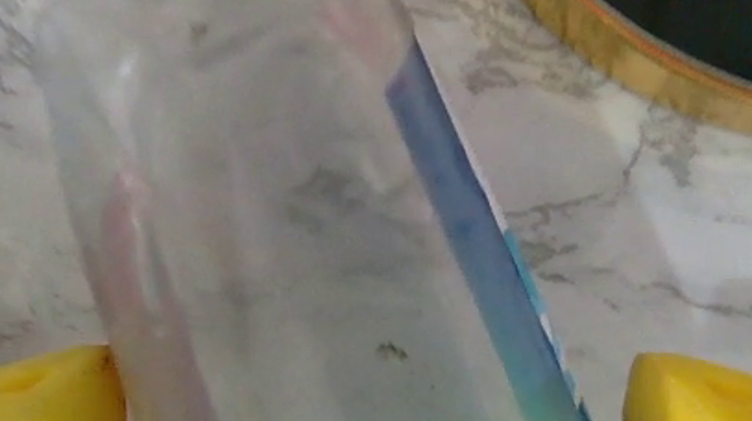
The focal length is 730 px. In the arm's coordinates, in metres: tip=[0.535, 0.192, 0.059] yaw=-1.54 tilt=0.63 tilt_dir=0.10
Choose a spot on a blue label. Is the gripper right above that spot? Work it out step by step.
Blue label: pixel (468, 216)
Going straight down, the gripper lands at: (386, 348)
Error right in the image ~ 0.015 m
Error up in the image ~ 0.024 m
Image right, in the arm's axes = (cos(yaw), sin(yaw)) = (cos(-1.54), sin(-1.54)) = (0.031, -1.000)
Image up, in the arm's axes = (-sin(yaw), cos(yaw)) = (1.000, 0.031)
Move = error right * image right + error up * image up = 0.015 * (0.031, -1.000) + 0.024 * (1.000, 0.031) = (0.024, -0.014) m
Target = tip + move = (0.535, 0.192) + (0.024, -0.014) = (0.559, 0.178) m
Distance to move = sqrt(0.024**2 + (-0.014)**2) = 0.028 m
Lined up (within 0.02 m)? 0.028 >= 0.02, so no
